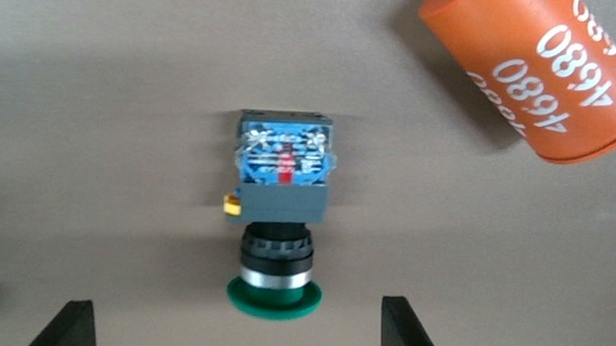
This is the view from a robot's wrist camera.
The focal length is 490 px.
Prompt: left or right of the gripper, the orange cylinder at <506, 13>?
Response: right

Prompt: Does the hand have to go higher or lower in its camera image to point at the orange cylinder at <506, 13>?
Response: up

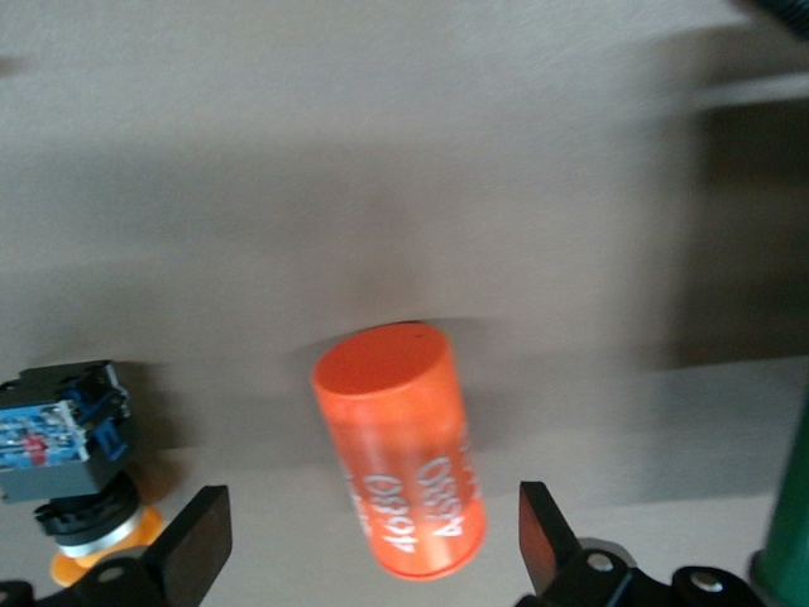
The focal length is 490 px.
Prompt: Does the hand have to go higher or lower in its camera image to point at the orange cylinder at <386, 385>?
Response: up

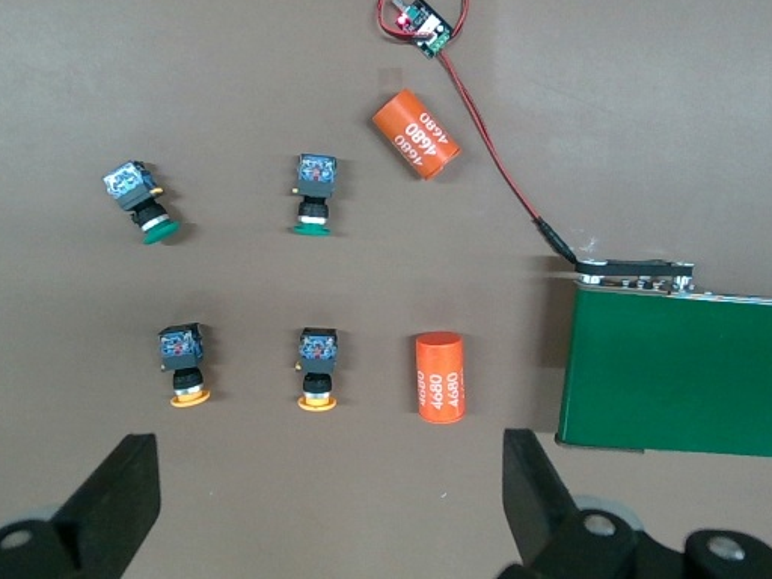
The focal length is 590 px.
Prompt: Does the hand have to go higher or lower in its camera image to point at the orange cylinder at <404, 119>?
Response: up

